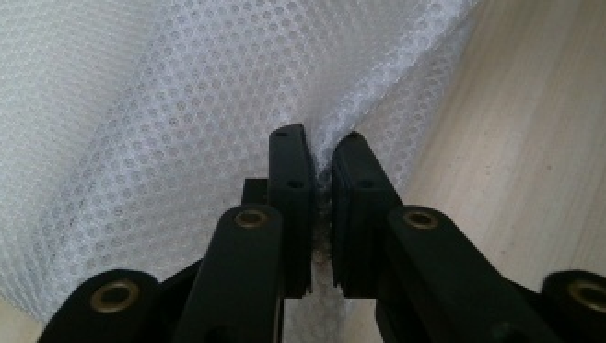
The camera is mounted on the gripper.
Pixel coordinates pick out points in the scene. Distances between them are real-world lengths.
So how far is pixel <293, 135> from pixel <395, 207>? Answer: Just about 3.6 centimeters.
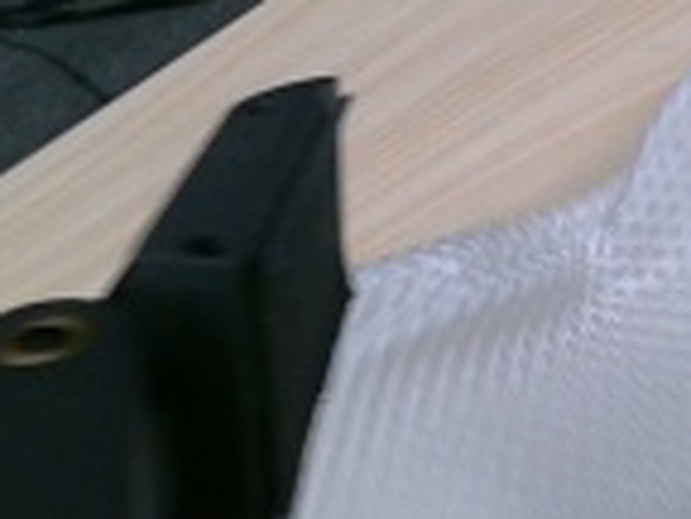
So how far is pixel <655, 511> from pixel <650, 415>? Answer: Just about 2.1 centimeters.
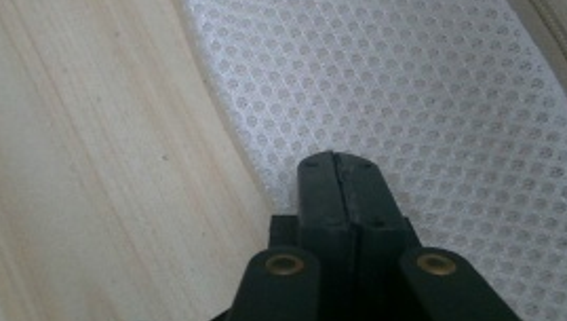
So how far is pixel <504, 294> from pixel <380, 305>? Answer: Just about 4.0 centimeters.
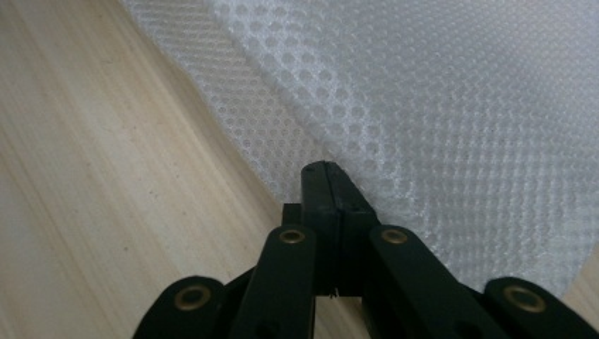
So how far is pixel <392, 194> from pixel <370, 290>? Answer: Just about 3.5 centimeters.
